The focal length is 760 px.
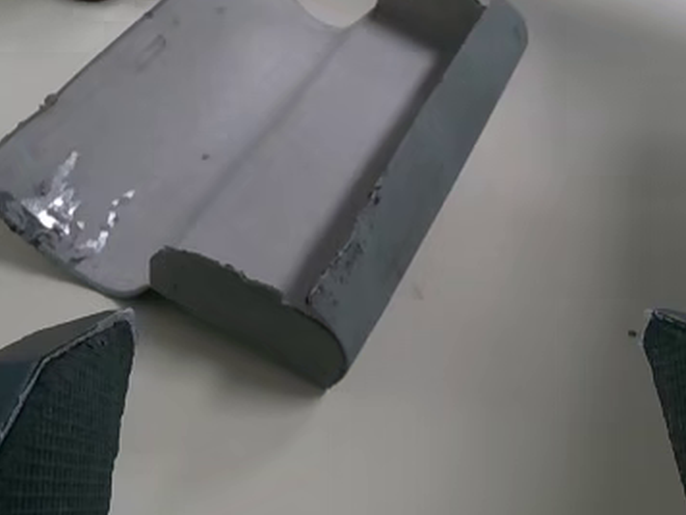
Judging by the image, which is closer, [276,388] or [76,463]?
[76,463]

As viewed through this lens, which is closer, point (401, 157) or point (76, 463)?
point (76, 463)

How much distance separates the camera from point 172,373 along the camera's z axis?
0.680ft

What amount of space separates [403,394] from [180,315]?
6.9cm

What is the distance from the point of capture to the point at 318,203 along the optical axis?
25.0cm

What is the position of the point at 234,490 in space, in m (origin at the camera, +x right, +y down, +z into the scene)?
(-0.027, 0.058, 0.185)

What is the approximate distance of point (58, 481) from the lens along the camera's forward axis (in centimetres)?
7.3

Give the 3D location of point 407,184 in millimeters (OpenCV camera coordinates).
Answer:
(19, -22, 227)

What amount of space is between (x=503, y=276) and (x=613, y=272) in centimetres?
3.5

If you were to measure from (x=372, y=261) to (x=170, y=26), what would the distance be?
0.135m

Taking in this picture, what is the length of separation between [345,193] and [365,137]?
2.9cm

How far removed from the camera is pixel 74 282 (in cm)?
22.6

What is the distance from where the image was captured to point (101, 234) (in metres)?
0.233

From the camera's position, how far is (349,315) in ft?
0.653

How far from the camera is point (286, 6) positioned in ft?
1.046

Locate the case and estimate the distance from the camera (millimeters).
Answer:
(263, 134), 273 millimeters

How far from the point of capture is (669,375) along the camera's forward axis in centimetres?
9.7

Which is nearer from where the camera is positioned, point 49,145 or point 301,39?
point 49,145
